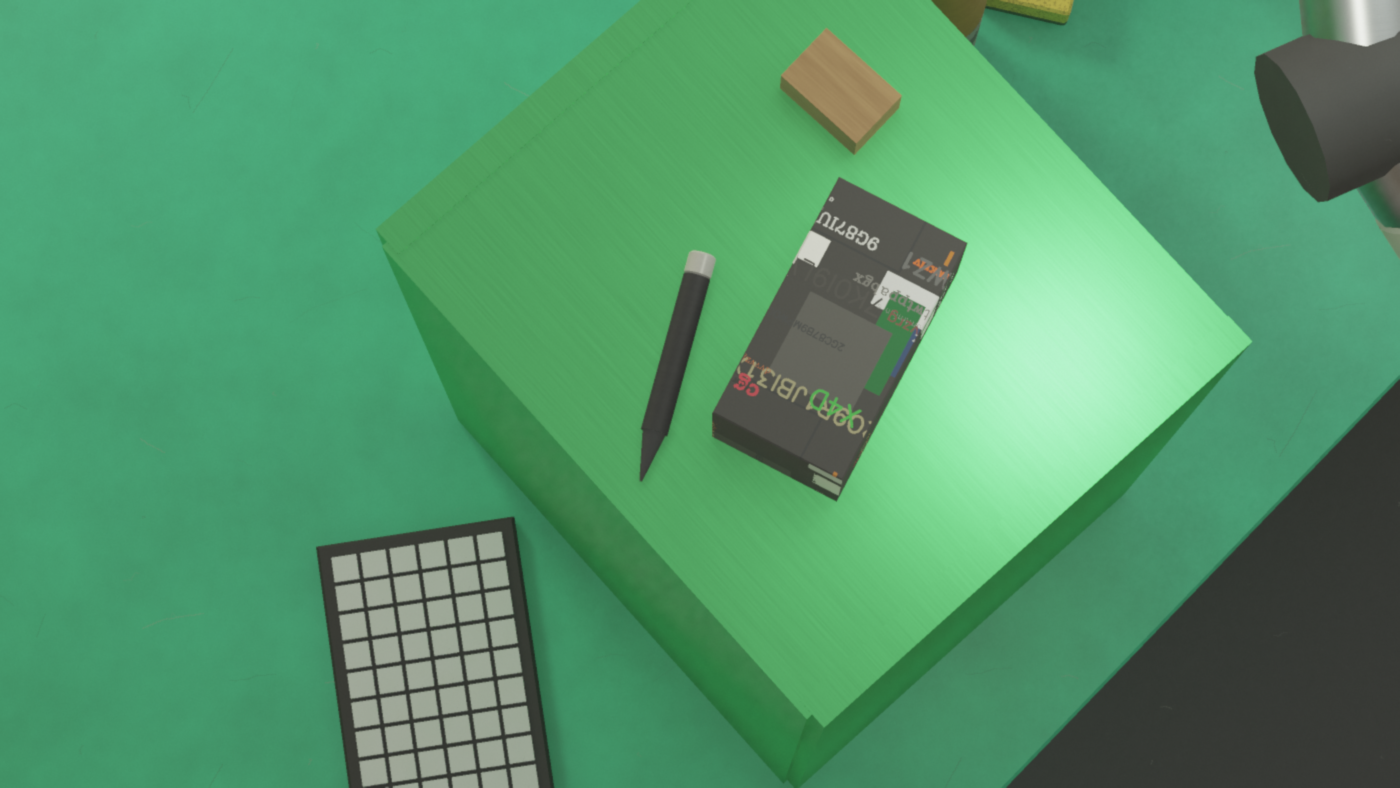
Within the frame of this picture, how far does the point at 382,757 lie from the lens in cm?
223.0

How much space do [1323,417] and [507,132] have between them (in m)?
0.743

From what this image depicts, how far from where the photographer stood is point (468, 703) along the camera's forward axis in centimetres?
223.6

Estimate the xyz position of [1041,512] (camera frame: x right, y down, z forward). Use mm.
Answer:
(169, 59, 1723)

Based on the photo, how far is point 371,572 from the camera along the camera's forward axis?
2247 millimetres

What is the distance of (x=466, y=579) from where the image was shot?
2.246m

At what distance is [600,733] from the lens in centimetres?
224.6

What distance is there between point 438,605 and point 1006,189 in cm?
63.6

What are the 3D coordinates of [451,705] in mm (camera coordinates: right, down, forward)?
(-160, 200, 2232)

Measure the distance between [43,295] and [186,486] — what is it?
161 mm

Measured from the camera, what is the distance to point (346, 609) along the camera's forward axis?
2243mm

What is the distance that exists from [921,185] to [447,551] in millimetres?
608

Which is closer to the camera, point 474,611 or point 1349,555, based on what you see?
point 474,611

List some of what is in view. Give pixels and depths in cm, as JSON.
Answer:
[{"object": "marker", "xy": [675, 355], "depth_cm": 172.3}]

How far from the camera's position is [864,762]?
2.243 meters

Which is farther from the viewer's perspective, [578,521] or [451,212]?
[578,521]

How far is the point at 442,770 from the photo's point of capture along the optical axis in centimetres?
222.5

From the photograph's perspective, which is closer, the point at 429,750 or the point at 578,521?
the point at 578,521
